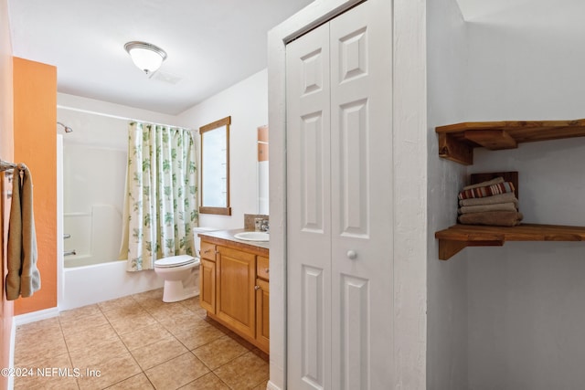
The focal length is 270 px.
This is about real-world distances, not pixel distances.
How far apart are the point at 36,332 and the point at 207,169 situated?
2339 mm

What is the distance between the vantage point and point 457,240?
1033 millimetres

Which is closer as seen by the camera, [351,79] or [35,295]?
[351,79]

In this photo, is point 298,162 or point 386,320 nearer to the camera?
point 386,320

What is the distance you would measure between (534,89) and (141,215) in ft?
12.0

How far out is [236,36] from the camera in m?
2.20

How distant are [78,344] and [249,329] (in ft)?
4.70

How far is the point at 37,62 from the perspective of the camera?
2555 millimetres

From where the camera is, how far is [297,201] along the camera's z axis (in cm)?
143

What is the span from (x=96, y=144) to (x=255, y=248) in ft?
10.4

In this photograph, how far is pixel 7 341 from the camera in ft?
5.73

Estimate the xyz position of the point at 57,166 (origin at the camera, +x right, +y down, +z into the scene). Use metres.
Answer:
(-2.34, -0.28, 2.67)

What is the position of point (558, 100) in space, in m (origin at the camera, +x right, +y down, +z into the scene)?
(1.15, -0.41, 1.17)

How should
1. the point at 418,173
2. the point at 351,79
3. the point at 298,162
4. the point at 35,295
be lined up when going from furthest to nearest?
the point at 35,295
the point at 298,162
the point at 351,79
the point at 418,173

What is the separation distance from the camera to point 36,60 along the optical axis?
2.54 metres

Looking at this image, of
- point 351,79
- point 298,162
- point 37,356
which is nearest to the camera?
point 351,79

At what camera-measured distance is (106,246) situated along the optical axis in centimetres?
381

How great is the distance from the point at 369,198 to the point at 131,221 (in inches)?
123

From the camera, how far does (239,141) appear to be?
311cm

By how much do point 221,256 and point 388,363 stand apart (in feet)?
5.26

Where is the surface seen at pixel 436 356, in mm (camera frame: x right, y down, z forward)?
(566, 636, 1055)

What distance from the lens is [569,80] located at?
1141 millimetres

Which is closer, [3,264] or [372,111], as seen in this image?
[372,111]
